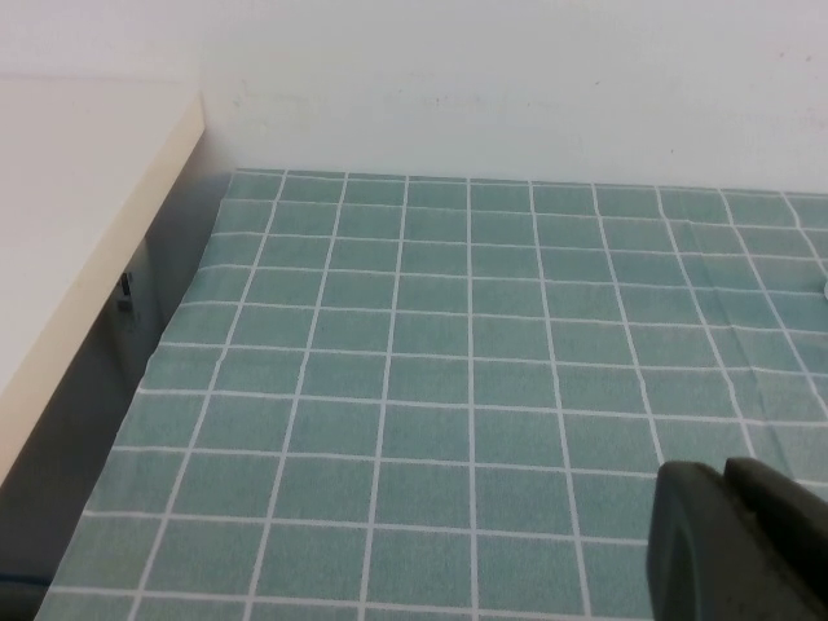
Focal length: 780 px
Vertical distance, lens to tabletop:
300 mm.
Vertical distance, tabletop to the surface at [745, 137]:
42 mm.
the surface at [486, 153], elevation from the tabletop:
21 mm.
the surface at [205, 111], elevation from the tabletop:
44 mm.
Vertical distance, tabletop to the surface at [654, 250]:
0 mm.
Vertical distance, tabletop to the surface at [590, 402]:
0 mm.
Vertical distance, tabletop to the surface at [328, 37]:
103 mm.
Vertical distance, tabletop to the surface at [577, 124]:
47 mm.
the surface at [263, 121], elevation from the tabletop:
39 mm.
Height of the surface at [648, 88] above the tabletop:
76 mm.
